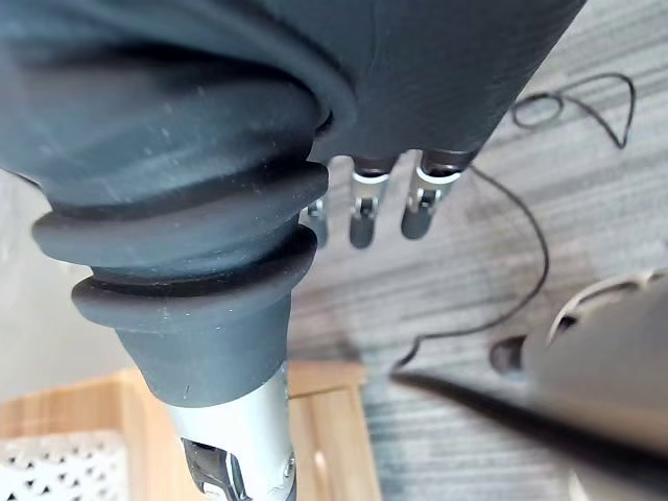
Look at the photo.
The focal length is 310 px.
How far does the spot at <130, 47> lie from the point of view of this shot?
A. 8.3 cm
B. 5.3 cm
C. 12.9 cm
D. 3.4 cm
D

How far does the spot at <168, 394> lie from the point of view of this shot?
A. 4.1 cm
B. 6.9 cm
B

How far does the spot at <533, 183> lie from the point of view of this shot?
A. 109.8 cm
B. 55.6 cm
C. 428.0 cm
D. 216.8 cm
B

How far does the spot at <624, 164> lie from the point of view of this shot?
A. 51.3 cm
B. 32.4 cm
A

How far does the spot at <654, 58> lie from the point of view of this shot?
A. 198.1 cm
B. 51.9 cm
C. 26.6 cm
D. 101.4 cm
B

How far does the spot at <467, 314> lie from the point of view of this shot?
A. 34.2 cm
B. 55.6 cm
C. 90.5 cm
B

